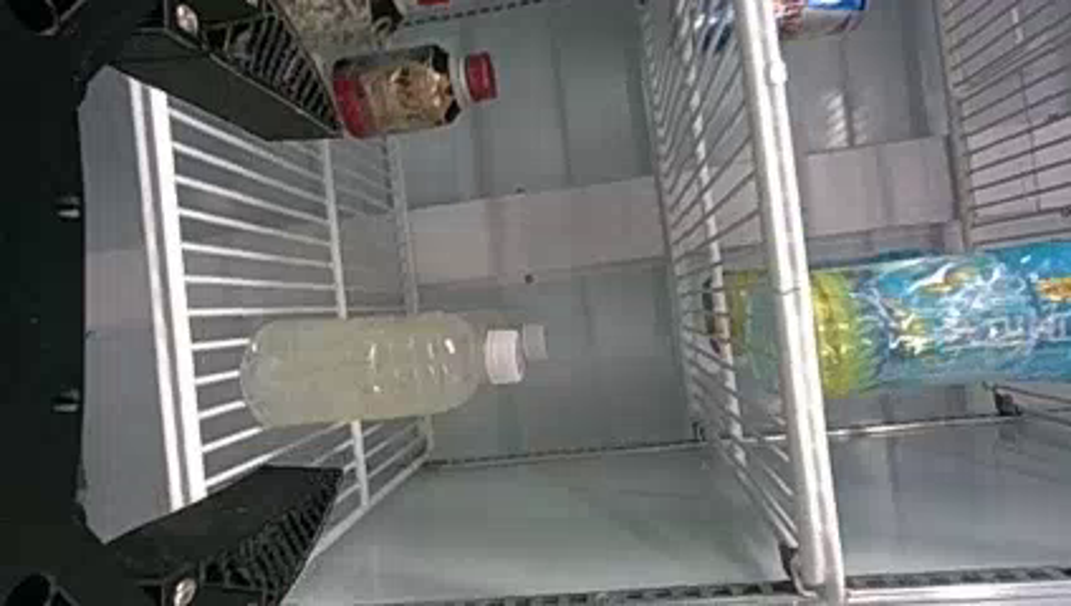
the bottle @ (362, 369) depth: 29.9 centimeters
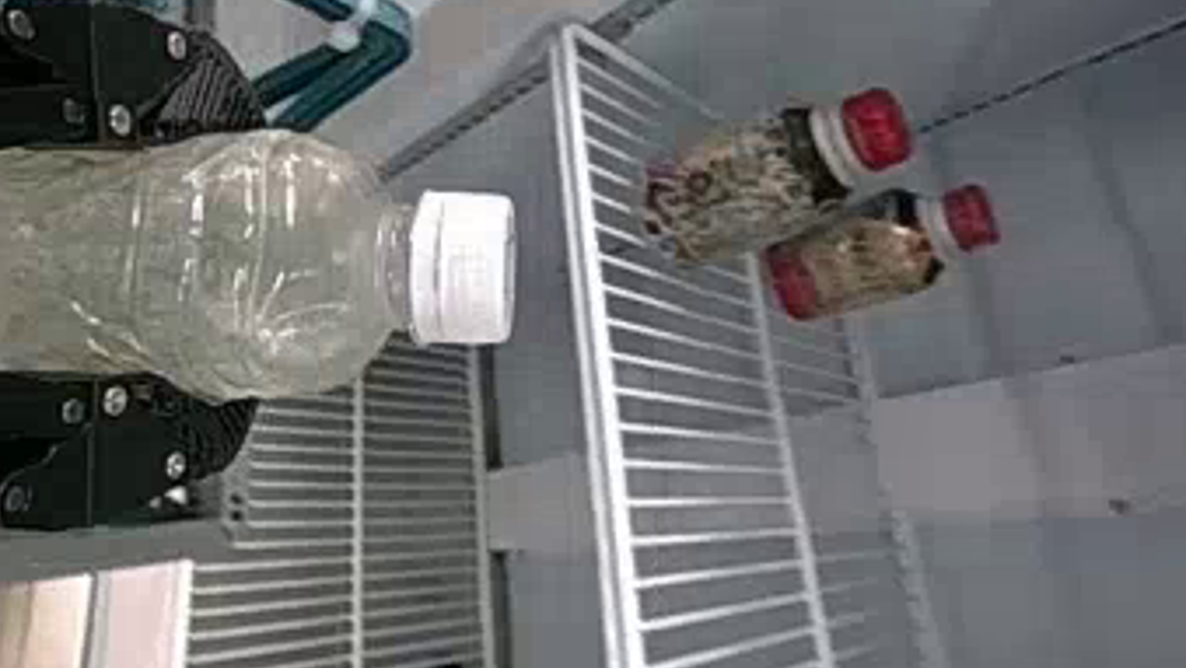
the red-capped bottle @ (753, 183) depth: 36.5 centimeters
